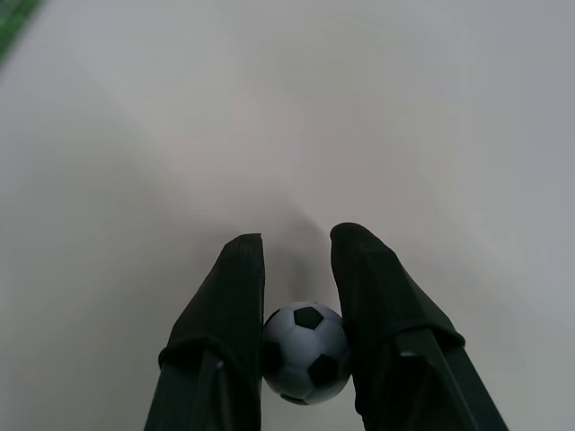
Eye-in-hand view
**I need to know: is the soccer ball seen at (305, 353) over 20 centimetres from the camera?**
no

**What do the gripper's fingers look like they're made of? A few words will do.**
Black plastic or rubber, by the look of it.

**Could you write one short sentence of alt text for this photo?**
A small ball sits between two dark gripper fingers above a plain pale surface.

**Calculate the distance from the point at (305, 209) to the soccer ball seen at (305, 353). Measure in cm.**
5.5 centimetres

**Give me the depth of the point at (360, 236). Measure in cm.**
8.3 centimetres

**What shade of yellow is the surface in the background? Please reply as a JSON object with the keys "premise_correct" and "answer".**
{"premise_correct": false, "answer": "The surface isn't yellow; it looks pale grey or off-white."}

